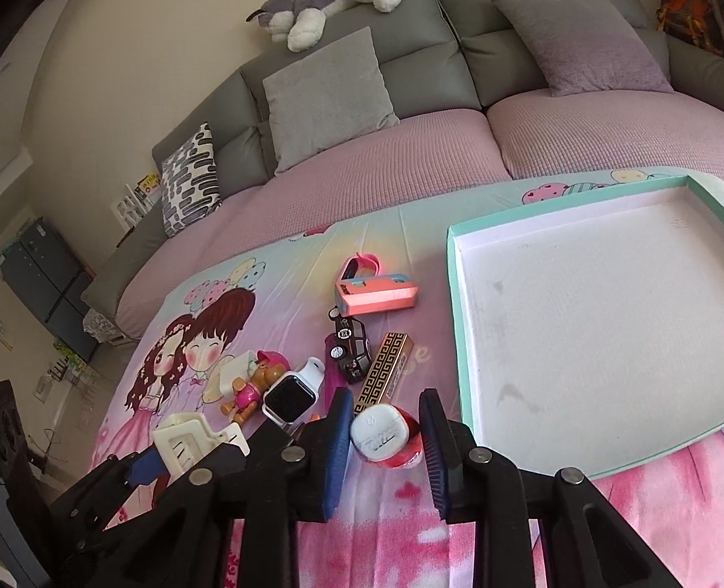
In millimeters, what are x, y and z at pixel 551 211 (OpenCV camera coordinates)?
(176, -81, 244)

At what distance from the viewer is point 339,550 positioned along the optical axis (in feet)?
0.496

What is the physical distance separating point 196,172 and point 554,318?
4.114ft

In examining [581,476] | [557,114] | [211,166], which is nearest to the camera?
[581,476]

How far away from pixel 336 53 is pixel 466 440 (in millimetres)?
1023

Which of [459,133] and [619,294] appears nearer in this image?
[619,294]

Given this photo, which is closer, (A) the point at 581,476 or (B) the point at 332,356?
(A) the point at 581,476

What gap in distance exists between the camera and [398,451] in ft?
0.330

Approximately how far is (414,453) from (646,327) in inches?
7.42

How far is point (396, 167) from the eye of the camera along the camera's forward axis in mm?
526

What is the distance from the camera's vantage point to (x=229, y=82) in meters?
1.000

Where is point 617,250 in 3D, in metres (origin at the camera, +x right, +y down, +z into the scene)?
(0.220, -0.043, 0.198)

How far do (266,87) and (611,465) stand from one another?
47.87 inches

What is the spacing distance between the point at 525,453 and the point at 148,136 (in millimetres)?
2112

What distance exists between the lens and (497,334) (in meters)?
0.213

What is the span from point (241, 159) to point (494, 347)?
1194 mm

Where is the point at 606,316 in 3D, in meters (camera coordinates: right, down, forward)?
(0.176, 0.013, 0.172)

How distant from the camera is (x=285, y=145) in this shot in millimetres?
836

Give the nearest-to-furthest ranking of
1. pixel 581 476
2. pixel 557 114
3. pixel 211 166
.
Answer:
1. pixel 581 476
2. pixel 557 114
3. pixel 211 166

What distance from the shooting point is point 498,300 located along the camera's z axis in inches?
9.13

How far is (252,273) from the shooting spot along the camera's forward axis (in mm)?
471

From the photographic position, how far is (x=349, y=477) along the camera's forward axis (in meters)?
0.191

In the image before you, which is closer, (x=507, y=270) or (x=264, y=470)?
(x=264, y=470)
